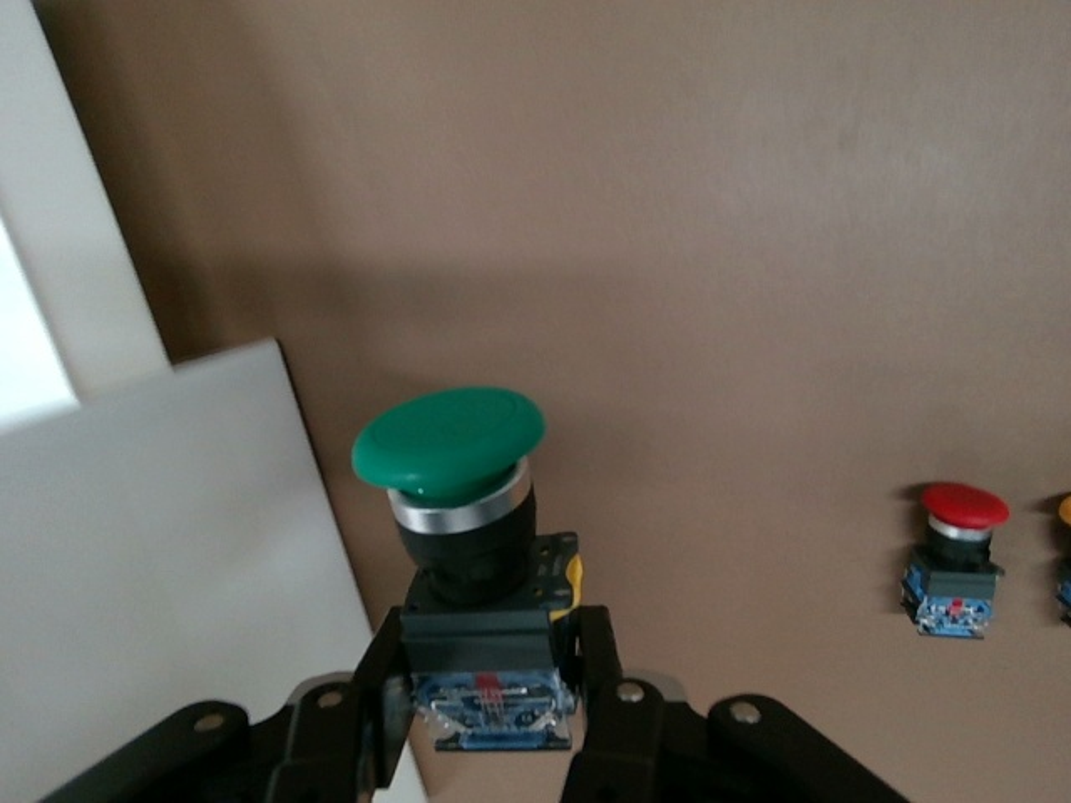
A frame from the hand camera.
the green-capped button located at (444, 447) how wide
around 37 mm

